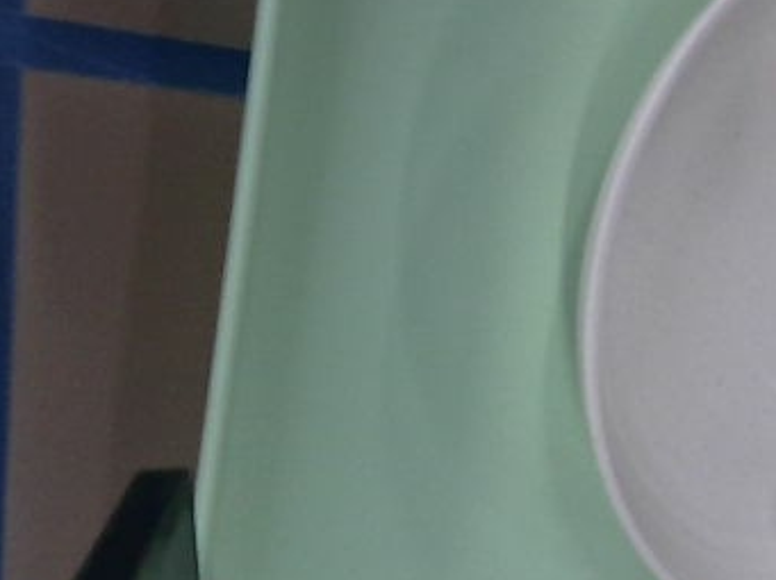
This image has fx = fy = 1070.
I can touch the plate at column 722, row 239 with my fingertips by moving 6.1 centimetres right, 1.3 centimetres up and 12.5 centimetres forward.
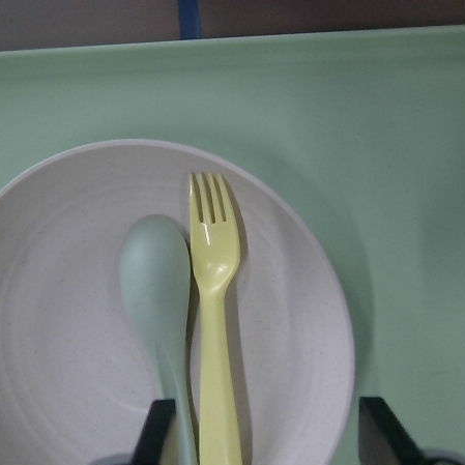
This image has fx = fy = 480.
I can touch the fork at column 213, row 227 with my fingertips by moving 2.1 centimetres left, 6.1 centimetres up and 7.5 centimetres forward.
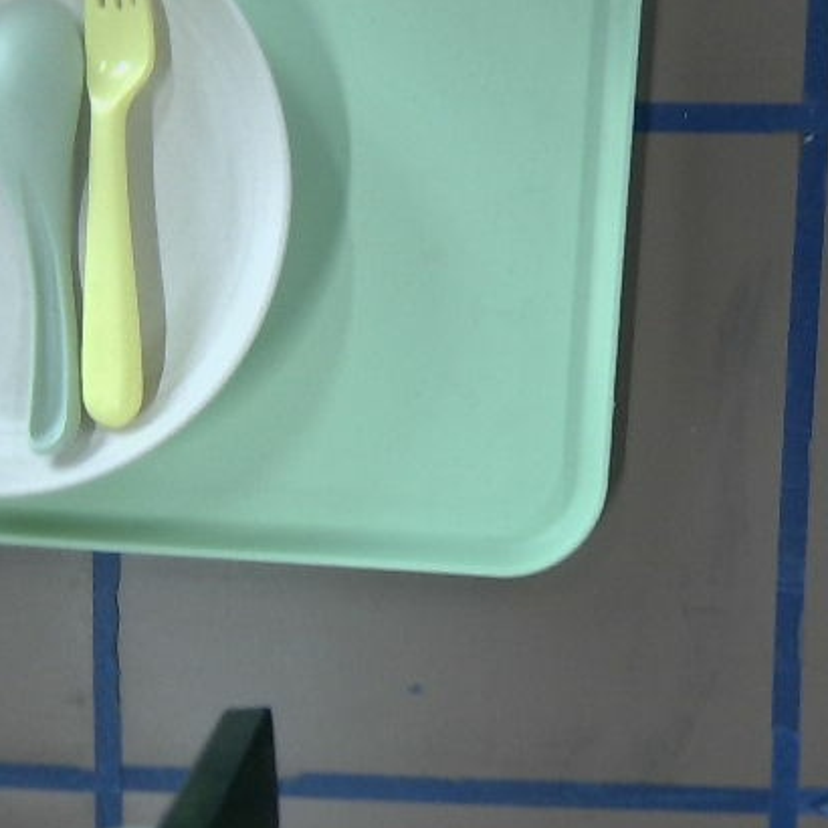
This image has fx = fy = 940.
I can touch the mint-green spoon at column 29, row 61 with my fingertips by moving 15.9 centimetres left, 14.7 centimetres up and 15.3 centimetres forward.
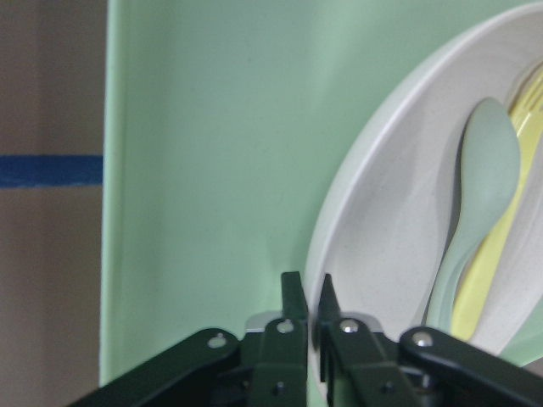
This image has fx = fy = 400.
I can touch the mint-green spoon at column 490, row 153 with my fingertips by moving 8.7 centimetres right, 5.5 centimetres up and 4.0 centimetres forward.
